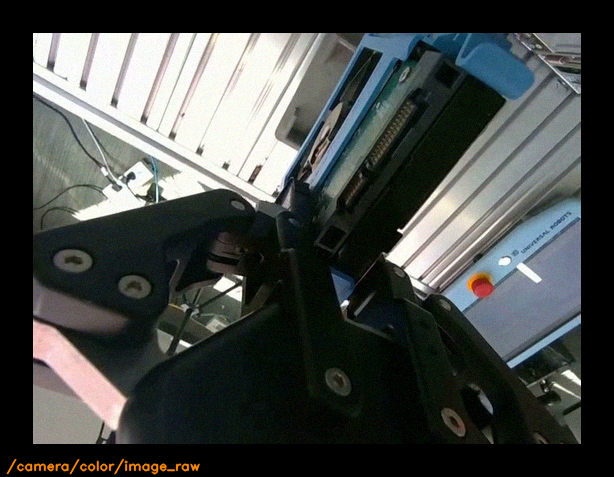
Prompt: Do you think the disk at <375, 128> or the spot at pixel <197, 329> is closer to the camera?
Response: disk at <375, 128>

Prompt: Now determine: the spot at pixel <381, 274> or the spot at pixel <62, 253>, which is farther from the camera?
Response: spot at pixel <381, 274>

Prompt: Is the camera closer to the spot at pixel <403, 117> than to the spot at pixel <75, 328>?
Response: No

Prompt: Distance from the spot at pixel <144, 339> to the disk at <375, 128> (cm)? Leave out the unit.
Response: 9.1

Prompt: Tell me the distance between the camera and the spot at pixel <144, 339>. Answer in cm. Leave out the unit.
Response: 6.7

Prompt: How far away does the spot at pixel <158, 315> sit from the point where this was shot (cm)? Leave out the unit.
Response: 6.6

